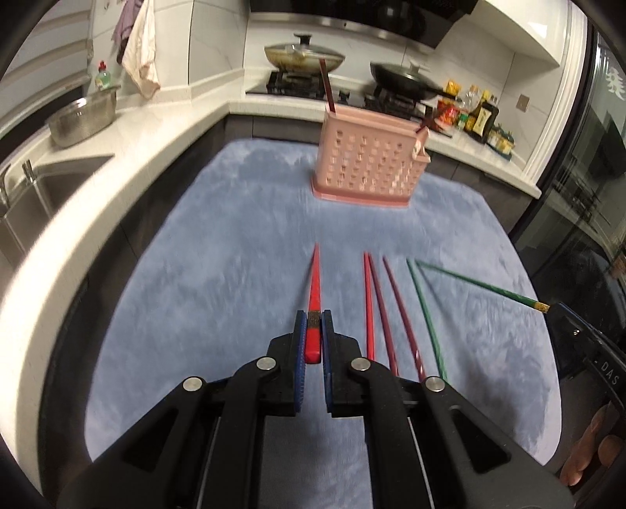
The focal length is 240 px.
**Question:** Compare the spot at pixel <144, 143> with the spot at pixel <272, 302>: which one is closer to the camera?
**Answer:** The spot at pixel <272, 302>.

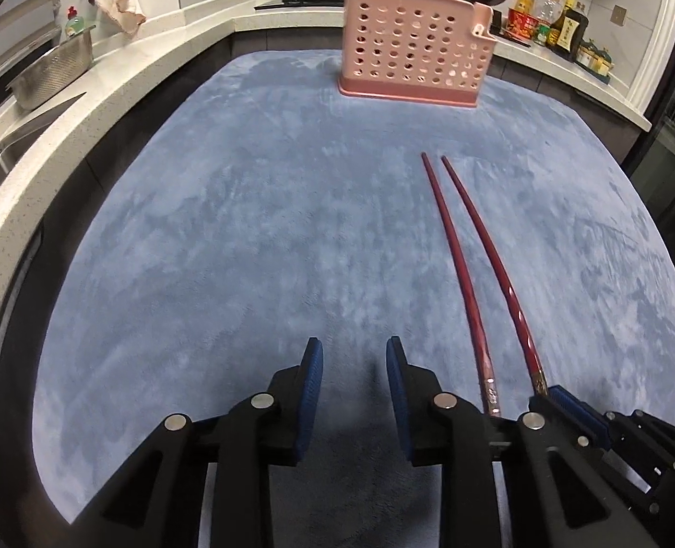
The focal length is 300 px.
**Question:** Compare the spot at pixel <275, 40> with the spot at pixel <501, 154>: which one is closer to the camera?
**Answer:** The spot at pixel <501, 154>.

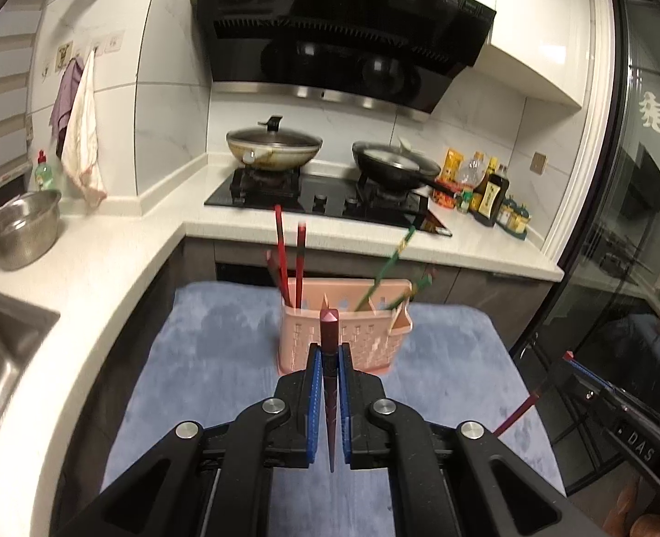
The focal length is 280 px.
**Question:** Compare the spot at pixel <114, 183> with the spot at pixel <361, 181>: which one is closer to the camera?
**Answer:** The spot at pixel <114, 183>.

